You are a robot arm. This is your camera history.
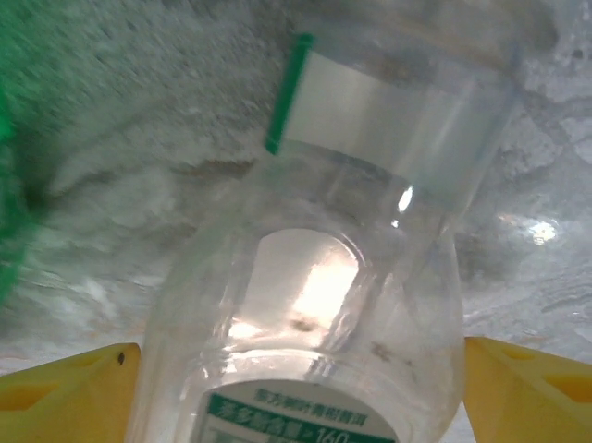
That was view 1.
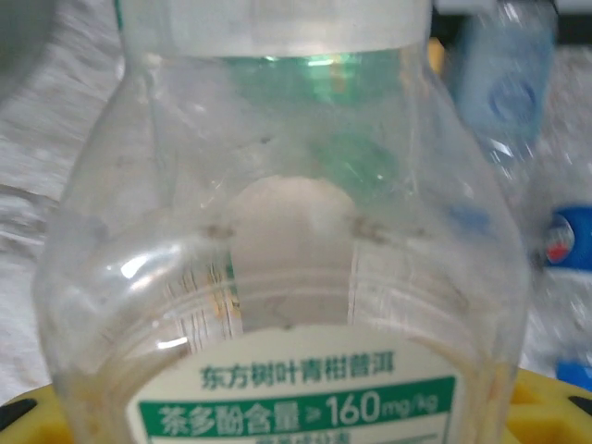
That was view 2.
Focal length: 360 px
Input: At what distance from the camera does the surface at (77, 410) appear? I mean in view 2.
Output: 6.2 cm
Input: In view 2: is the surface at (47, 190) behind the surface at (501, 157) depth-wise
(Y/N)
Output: Y
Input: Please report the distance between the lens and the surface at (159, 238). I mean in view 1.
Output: 10.9 cm
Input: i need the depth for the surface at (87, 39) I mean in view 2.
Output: 35.7 cm
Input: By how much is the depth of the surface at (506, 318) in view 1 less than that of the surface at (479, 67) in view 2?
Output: 11.9 cm
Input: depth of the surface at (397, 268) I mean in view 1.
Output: 10.4 cm
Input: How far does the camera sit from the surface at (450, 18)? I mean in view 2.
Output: 26.3 cm
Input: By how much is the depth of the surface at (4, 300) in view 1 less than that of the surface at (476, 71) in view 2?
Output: 11.5 cm
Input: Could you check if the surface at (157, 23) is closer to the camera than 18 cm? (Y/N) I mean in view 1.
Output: Y
